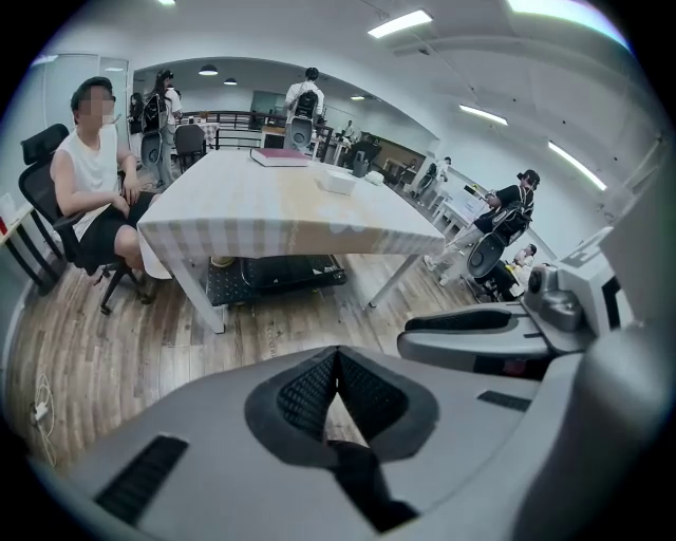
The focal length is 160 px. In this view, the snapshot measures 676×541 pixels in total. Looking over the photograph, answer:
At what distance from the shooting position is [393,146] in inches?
161.81

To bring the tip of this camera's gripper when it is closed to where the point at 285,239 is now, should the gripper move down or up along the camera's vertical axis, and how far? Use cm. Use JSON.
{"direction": "up", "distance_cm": 14.1}

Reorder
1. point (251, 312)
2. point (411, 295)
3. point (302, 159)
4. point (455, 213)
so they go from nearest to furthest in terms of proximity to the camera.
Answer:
point (302, 159) < point (251, 312) < point (411, 295) < point (455, 213)

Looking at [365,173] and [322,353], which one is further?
[365,173]

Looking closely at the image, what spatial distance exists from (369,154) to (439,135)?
10.740 ft

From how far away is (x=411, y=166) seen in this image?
12.001ft

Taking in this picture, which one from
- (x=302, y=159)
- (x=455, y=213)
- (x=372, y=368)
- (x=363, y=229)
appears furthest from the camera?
(x=455, y=213)

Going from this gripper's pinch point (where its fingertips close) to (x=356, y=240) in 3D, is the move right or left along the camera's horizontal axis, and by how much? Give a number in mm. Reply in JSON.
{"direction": "right", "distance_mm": 54}

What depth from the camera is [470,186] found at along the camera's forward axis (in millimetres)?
3039

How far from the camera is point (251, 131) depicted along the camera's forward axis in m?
2.517

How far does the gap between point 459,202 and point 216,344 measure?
2938 mm

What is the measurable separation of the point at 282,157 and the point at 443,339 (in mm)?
850

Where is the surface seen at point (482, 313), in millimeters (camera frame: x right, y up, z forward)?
(134, -40, 116)

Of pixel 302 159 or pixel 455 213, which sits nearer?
pixel 302 159

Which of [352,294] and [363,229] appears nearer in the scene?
[363,229]

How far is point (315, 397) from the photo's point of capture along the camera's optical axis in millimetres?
75

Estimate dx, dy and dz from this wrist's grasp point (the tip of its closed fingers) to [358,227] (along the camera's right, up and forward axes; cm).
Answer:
(5.7, 19.1, 39.1)

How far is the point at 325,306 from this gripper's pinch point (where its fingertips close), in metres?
1.038

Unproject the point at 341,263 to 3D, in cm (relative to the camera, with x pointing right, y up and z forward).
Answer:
(3.1, 6.3, 148.6)

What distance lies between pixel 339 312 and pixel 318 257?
43.0 centimetres

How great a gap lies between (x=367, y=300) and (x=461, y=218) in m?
1.733

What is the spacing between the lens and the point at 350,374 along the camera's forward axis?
0.086 metres

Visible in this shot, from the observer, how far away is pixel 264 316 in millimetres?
919

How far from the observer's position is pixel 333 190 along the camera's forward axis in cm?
62.0

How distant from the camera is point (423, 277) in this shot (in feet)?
6.030

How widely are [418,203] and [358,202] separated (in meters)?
4.512

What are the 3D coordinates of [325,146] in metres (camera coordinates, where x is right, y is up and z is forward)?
(-0.295, 2.937, 3.204)
